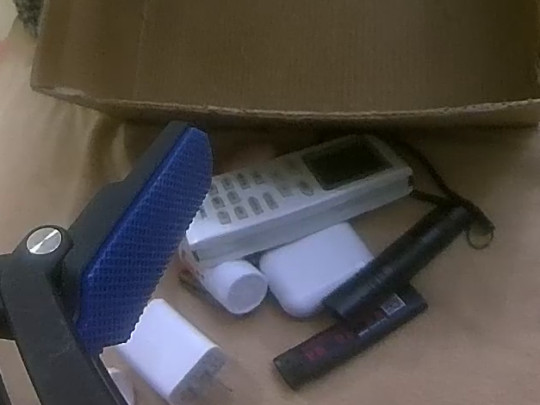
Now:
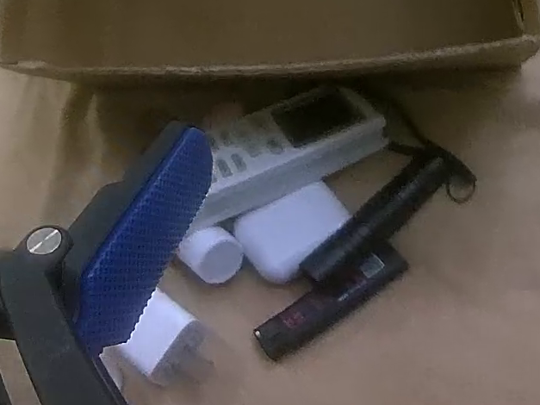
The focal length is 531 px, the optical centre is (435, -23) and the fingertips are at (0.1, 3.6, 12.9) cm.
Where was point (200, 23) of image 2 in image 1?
[232, 66]
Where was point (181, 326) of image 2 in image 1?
[201, 351]
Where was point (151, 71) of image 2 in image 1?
[185, 109]
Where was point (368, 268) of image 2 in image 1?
[388, 306]
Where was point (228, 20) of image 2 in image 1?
[261, 65]
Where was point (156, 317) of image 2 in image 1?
[179, 341]
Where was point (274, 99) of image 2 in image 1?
[304, 144]
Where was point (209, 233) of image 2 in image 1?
[235, 266]
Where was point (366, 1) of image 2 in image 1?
[396, 56]
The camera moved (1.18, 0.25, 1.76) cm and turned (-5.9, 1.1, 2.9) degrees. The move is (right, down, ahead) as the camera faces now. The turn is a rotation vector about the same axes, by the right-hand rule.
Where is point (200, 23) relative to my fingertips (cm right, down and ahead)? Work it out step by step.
Same point in image 1: (232, 66)
Lens distortion: too large to triangulate
Estimated depth ≈ 31.3 cm
Right of the camera ≈ -15.0 cm
Down from the camera ≈ 2.9 cm
Offset = (right, down, depth) - fingertips = (-15.0, 2.9, 31.3) - (0.1, 3.6, 12.9) = (-15.1, -0.7, 18.4) cm
Between the fingers? no
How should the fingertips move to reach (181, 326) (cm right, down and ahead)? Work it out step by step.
Same point in image 1: (201, 351)
Lens distortion: too large to triangulate
Estimated depth ≈ 17.9 cm
Right of the camera ≈ -11.4 cm
Down from the camera ≈ 15.6 cm
Offset = (right, down, depth) - fingertips = (-11.4, 15.6, 17.9) - (0.1, 3.6, 12.9) = (-11.5, 12.0, 5.0) cm
Between the fingers? no
